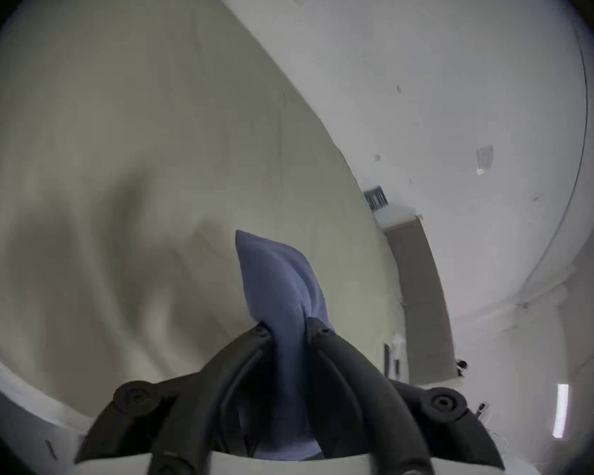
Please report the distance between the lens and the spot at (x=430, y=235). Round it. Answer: 1.63 m
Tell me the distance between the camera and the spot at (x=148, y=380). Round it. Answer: 0.11 m
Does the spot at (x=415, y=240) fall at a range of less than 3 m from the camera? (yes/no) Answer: yes
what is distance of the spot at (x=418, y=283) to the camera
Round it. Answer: 1.10 m
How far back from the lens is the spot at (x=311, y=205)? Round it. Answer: 0.47 m
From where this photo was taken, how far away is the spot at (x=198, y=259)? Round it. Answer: 0.20 m
